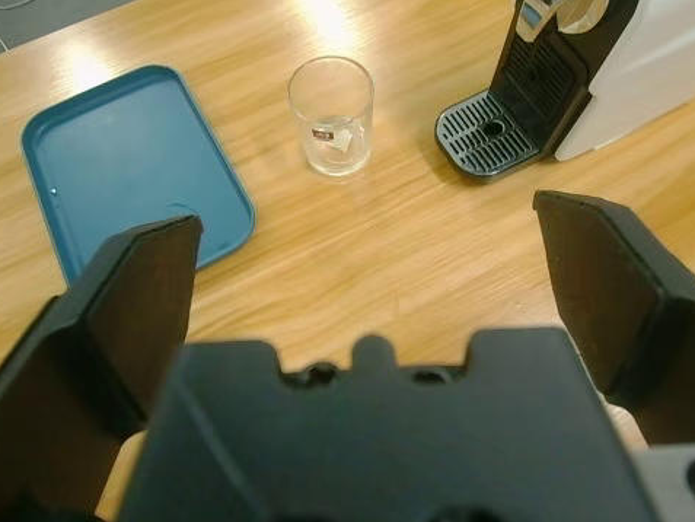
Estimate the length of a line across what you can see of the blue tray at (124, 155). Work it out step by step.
Actual size: about 17.1 cm
Edges: (47, 221), (219, 146)
Size in pixels = sqrt((219 - 47)^2 + (221 - 146)^2) = 188 px
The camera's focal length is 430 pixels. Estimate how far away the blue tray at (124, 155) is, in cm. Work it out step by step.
Distance from the camera = focal length * actual size / size in pixels = 430 * 17.1 / 188 = 39.1 cm
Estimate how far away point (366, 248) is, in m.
0.393
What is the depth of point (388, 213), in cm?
40.5
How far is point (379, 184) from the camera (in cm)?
41.7
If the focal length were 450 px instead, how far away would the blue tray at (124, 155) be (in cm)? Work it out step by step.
Distance from the camera = focal length * actual size / size in pixels = 450 * 17.1 / 188 = 40.9 cm
